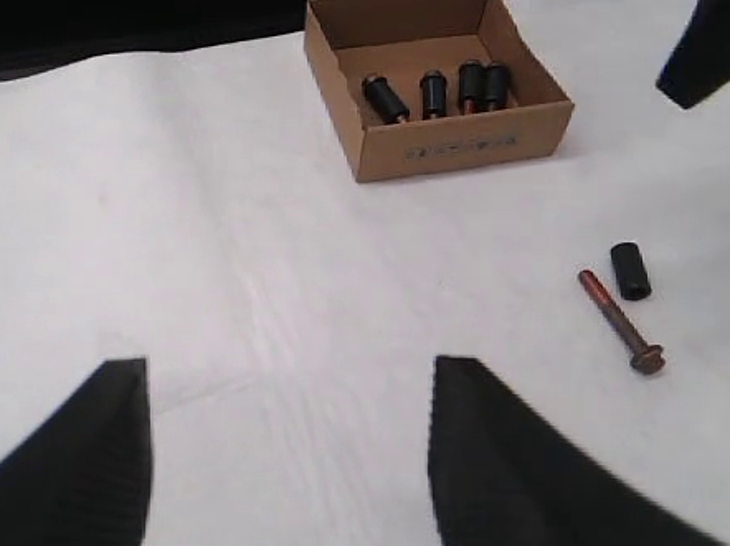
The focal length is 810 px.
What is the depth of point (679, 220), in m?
0.567
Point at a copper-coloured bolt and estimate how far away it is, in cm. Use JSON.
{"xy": [620, 319], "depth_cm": 50.2}
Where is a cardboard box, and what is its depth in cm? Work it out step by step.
Pixel: (446, 144)
Edges: (320, 93), (541, 63)
Apparent span = √((541 − 320)² + (93 − 63)²) = 223 px
Real span ≈ 16.2 cm
Distance from the camera = focal length × real span / apparent span = 810 × 16.2 / 223 = 58.8 cm
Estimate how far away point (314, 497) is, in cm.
43.4
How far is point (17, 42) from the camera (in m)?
0.672
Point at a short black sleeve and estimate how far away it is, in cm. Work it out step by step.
Pixel: (631, 269)
Edges: (623, 243), (637, 301)
Apparent span = √((637 − 623)² + (301 − 243)²) = 60 px
Real span ≈ 3.8 cm
Distance from the camera = focal length × real span / apparent span = 810 × 3.8 / 60 = 51.3 cm
